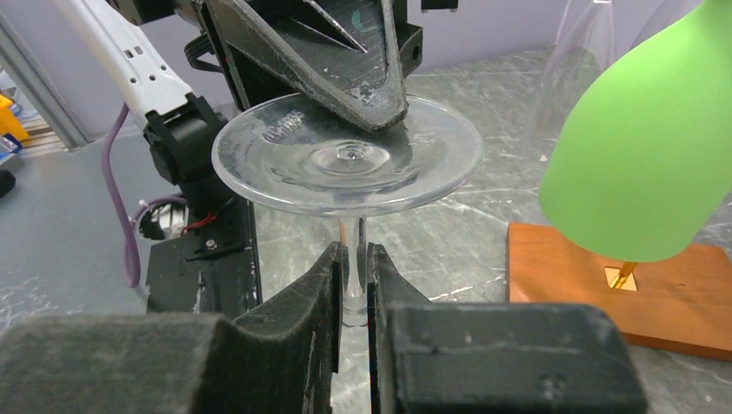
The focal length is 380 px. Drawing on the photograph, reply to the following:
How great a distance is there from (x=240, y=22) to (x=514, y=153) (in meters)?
0.498

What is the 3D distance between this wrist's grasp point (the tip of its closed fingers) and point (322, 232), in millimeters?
325

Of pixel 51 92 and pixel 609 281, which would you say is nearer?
pixel 609 281

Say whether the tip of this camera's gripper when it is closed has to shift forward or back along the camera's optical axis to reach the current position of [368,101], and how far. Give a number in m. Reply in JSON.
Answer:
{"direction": "back", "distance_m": 0.039}

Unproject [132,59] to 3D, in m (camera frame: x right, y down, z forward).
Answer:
(-0.249, -0.151, 0.384)

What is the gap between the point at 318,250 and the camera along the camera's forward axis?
0.449 metres

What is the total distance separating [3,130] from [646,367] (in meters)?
0.987

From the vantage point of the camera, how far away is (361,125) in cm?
10.7

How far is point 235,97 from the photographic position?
168 millimetres

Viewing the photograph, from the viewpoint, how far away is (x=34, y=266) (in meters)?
0.463

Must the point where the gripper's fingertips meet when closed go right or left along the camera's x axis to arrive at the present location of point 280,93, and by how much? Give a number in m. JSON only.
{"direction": "left", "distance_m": 0.034}

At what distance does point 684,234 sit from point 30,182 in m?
0.816

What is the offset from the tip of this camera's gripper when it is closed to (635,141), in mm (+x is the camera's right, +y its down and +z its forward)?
(122, -47, 14)

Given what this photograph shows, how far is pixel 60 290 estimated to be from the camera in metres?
0.431

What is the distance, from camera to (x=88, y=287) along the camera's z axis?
0.430 metres

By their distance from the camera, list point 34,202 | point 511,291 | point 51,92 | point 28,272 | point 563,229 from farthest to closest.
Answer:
1. point 51,92
2. point 34,202
3. point 28,272
4. point 511,291
5. point 563,229

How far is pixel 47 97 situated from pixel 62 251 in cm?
29.9

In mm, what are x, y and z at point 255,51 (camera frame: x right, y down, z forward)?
(-40, -52, 126)

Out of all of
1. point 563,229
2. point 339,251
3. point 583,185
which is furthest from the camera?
point 563,229

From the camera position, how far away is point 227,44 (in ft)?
0.454

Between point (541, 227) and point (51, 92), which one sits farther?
point (51, 92)

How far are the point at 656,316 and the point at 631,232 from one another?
21.6cm

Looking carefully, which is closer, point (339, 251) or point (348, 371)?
point (339, 251)

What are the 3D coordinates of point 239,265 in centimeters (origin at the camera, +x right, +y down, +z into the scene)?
(-15.6, 7.0, 43.8)

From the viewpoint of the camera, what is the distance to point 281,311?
0.080m

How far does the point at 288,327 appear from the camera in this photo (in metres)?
0.066

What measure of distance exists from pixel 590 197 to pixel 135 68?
1.409 ft
